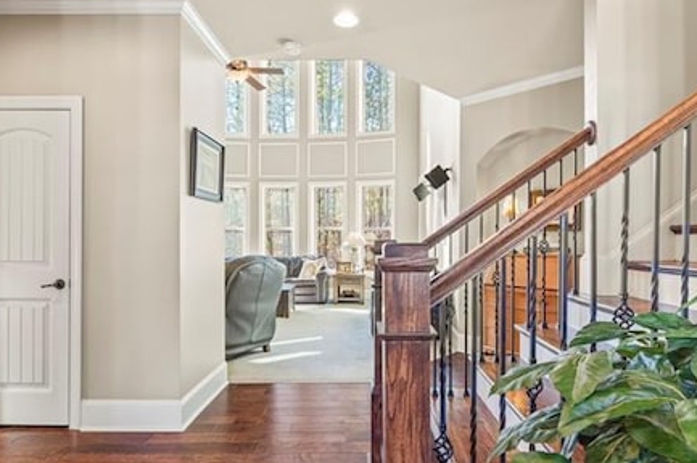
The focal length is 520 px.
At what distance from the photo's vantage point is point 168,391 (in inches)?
127

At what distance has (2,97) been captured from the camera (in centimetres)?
327

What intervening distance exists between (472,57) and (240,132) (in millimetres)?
7224

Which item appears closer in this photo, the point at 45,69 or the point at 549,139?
the point at 45,69

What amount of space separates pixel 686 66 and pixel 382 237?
25.6ft

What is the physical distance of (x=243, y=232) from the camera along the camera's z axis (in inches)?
417

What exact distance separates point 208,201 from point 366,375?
1921 mm

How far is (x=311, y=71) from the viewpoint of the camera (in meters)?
10.6

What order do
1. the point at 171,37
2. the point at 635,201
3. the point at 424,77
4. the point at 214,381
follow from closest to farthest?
the point at 635,201, the point at 171,37, the point at 214,381, the point at 424,77

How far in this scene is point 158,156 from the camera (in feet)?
10.7

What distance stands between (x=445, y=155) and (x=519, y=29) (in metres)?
2.95

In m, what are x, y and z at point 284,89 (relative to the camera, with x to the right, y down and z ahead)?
(-1.31, -2.92, 10.76)

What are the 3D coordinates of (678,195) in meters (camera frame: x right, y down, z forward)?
(1.65, -0.18, 2.56)

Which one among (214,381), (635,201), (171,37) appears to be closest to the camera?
(635,201)

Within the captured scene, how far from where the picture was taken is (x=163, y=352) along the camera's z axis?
3.23 meters

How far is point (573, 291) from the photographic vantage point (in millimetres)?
2881

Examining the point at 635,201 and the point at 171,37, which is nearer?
the point at 635,201

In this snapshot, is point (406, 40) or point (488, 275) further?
point (488, 275)

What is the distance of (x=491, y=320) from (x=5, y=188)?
4066 millimetres

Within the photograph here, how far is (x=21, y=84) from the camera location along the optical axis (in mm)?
3276

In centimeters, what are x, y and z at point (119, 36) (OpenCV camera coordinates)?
(-140, -120, 326)

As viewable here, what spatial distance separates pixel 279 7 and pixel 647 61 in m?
2.13

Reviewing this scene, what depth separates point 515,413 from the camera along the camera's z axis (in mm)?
1967
